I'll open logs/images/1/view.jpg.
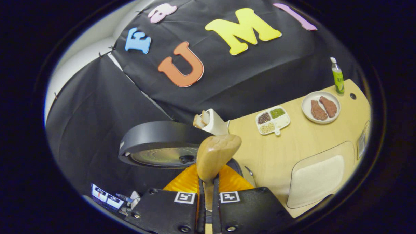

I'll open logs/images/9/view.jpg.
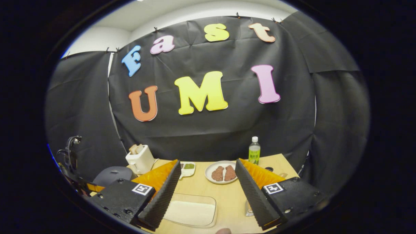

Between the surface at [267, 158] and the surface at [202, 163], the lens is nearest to the surface at [267, 158].
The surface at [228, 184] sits 45.6 centimetres from the camera.
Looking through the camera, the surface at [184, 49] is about 73.6 centimetres away.
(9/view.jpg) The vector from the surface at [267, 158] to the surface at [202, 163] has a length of 44.1 centimetres.
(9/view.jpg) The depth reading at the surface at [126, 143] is 86.8 centimetres.
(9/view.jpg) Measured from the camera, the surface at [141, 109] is 82.3 centimetres away.
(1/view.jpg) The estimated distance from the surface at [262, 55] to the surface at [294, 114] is 39.7 centimetres.
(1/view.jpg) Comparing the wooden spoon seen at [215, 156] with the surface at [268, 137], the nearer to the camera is the wooden spoon seen at [215, 156].
